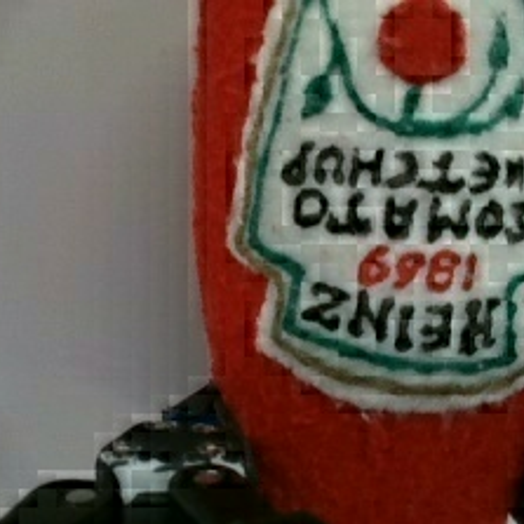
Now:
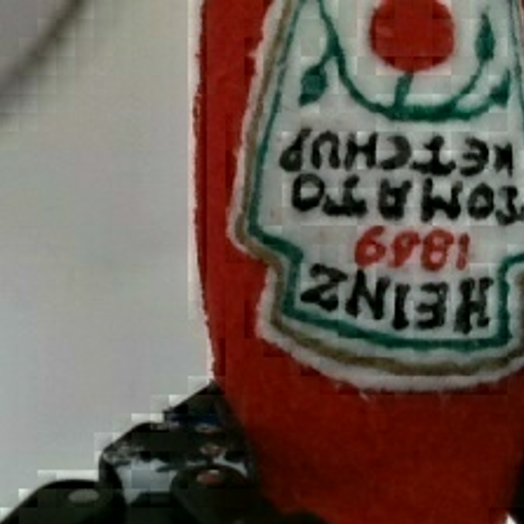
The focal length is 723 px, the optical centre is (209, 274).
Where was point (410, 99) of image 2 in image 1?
moved
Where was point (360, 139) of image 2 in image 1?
moved
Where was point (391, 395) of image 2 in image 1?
moved
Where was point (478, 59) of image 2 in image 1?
moved
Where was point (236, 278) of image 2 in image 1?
moved
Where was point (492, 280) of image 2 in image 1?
moved
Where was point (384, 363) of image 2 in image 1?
moved
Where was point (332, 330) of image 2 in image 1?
moved
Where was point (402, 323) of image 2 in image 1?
moved
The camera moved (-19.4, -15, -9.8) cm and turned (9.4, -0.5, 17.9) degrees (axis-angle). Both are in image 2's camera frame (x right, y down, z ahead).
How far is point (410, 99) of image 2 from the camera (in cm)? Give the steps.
Match in image 1: it moved, so can't triangulate
Depth: about 11.9 cm
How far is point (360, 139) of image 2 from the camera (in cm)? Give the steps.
Match in image 1: it moved, so can't triangulate
Depth: about 12.0 cm
